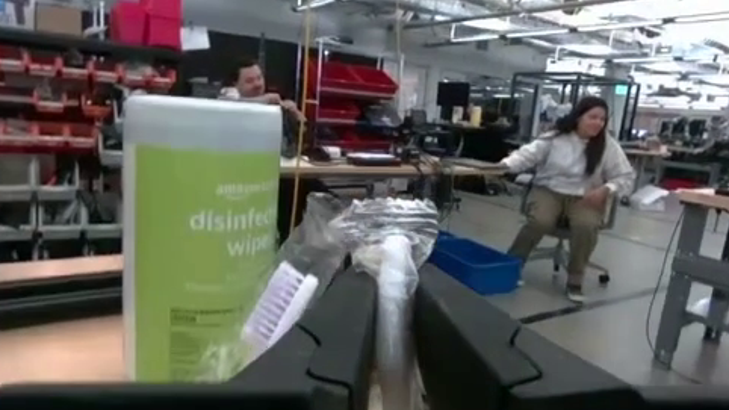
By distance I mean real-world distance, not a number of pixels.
Input: How far is the spot at pixel x=480, y=170 from the spot at pixel x=646, y=43? Reply in plain English.
Output: A straight line from the spot at pixel x=480, y=170 to the spot at pixel x=646, y=43 would be 374 centimeters long.
Input: So how far away from us is the spot at pixel x=646, y=43 in this picture? Reply in plain English.
Output: The z-distance from the camera to the spot at pixel x=646, y=43 is 532 centimeters.
Input: please estimate depth for the spot at pixel x=223, y=333
Reply in plain English.
Output: Looking through the camera, the spot at pixel x=223, y=333 is about 33 centimeters away.
Input: Okay, the spot at pixel x=480, y=170 versus the spot at pixel x=384, y=360: which one's closer to the camera? Reply in plain English.
Output: Weighing the spot at pixel x=480, y=170 against the spot at pixel x=384, y=360 for camera distance, the nearer is the spot at pixel x=384, y=360.
